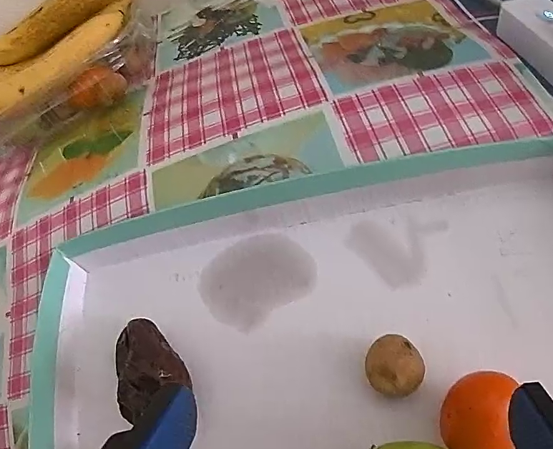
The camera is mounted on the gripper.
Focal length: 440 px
> is the spot at (63,91) behind the spot at (280,345) depth-wise
(Y/N)
Y
> Is the camera closer to the spot at (115,142) than to the spot at (482,446)? (Y/N)
N
> What's the distance from my viewpoint to the spot at (383,337)? Report lengths in inches.
6.7
> Depth reading at the spot at (234,151)? Report lengths in inches.
10.5
> distance from the spot at (383,337) to the spot at (76,164)? Report lengths in inches.
10.2
> Tell me how far it is between the spot at (115,142) and the spot at (280,345). Report lengths in inches.
8.0
> From the camera, how far is the spot at (76,164)? Report lengths in inches.
12.2
